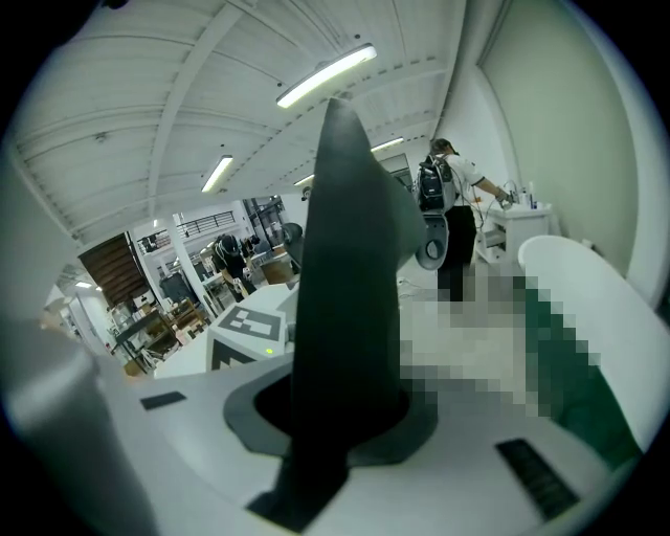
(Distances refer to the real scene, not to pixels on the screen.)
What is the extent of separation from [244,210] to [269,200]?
3.486 feet

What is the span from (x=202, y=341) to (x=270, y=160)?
3.837 m

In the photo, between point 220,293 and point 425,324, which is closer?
point 425,324

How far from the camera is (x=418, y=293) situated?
166.8 cm

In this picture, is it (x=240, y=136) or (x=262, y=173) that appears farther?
(x=262, y=173)

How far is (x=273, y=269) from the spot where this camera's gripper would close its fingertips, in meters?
2.496

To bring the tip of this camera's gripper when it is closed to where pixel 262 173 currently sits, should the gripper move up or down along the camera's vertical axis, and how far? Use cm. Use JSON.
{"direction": "up", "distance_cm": 259.3}

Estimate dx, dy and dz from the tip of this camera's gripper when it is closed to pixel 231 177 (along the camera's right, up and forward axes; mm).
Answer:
(-2487, 2259, 2966)

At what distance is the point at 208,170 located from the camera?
2308 mm

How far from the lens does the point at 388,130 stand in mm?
3036

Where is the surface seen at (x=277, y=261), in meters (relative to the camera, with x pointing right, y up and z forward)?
(-0.890, 0.127, 2.335)

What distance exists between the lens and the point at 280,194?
4800mm

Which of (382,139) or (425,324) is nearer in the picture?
(425,324)

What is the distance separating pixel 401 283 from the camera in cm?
198.9

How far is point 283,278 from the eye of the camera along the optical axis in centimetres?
242.9

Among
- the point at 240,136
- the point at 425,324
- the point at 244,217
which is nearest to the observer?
the point at 425,324

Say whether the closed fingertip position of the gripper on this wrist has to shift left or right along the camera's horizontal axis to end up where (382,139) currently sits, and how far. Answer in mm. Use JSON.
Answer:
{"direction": "right", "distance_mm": 1227}

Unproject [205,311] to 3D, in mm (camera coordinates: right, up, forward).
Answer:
(-3095, -997, 3071)

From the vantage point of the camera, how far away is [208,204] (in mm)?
3665

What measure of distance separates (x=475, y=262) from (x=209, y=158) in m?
4.535

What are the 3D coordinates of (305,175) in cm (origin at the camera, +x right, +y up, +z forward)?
(-95.8, 291.8, 443.2)

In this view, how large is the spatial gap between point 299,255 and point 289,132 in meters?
2.712

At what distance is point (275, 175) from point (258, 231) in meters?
2.097

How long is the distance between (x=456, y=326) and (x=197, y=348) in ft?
6.861

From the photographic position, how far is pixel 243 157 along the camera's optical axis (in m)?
2.535

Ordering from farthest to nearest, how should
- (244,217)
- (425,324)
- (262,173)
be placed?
(244,217) > (262,173) > (425,324)

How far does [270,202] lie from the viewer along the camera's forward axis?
194.83 inches
